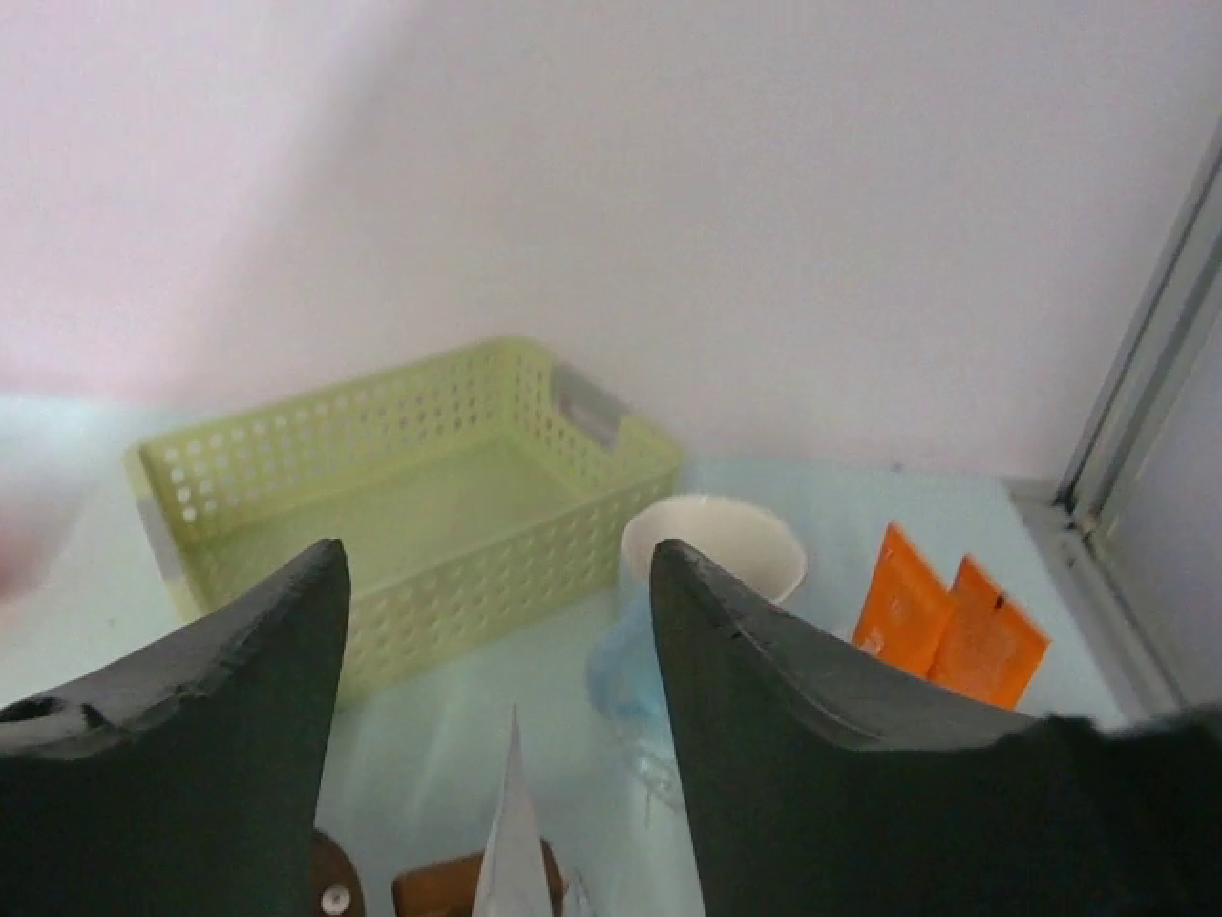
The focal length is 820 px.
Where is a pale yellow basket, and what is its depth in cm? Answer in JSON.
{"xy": [466, 463], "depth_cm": 63.4}
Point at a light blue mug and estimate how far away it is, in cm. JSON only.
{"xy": [732, 530], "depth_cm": 40.2}
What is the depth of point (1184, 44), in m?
0.465
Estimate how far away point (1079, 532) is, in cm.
58.7
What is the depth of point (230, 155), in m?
0.607
